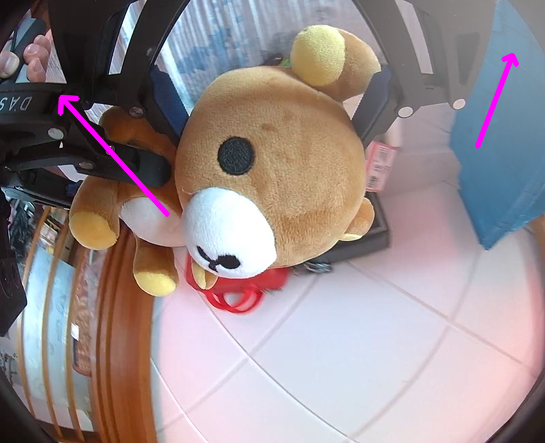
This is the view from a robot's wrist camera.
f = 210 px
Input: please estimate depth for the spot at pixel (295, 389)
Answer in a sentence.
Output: The estimated depth of the spot at pixel (295, 389) from the camera is 424 millimetres.
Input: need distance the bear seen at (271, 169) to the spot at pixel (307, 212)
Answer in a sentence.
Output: distance from the bear seen at (271, 169) to the spot at pixel (307, 212) is roughly 25 millimetres
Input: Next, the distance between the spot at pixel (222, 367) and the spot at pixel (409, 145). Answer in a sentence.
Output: From the spot at pixel (222, 367) to the spot at pixel (409, 145) it is 851 millimetres.
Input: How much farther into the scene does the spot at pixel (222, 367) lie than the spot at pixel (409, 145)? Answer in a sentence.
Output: The camera's distance to the spot at pixel (222, 367) is greater than its distance to the spot at pixel (409, 145) by 109 millimetres.
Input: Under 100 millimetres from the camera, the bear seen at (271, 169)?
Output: Yep
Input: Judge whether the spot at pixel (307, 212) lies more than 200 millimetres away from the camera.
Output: Nope
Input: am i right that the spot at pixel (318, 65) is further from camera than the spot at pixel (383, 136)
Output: Nope
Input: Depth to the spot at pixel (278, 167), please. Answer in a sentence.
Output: The spot at pixel (278, 167) lies at roughly 86 millimetres from the camera.
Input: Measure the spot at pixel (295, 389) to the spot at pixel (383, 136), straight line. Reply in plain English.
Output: Straight-line distance, the spot at pixel (295, 389) to the spot at pixel (383, 136): 680 millimetres.
